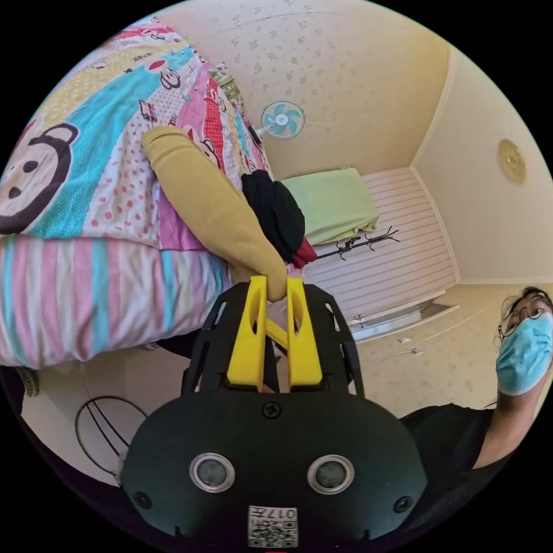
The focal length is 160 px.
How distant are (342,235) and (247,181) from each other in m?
2.19

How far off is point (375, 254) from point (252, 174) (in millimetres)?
2645

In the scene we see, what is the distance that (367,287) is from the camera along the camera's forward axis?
2629mm

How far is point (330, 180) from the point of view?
94.32 inches

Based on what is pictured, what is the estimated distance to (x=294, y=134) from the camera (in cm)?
131.8

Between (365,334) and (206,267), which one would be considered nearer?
(206,267)

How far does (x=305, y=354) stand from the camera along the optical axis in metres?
0.07

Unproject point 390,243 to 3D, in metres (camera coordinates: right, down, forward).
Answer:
(2.042, -0.614, 2.519)

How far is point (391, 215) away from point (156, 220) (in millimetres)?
3445

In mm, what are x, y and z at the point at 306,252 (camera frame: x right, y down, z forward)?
(174, -141, 958)

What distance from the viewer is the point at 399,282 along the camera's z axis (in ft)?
8.09

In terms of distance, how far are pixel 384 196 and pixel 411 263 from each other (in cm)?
136.1

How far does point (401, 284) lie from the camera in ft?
8.04

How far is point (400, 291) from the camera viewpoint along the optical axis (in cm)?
245.7

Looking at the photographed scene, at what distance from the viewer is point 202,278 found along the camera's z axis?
0.929ft

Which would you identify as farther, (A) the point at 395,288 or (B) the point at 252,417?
(A) the point at 395,288

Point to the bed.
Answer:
(84, 299)

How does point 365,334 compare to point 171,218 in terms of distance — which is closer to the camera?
point 171,218
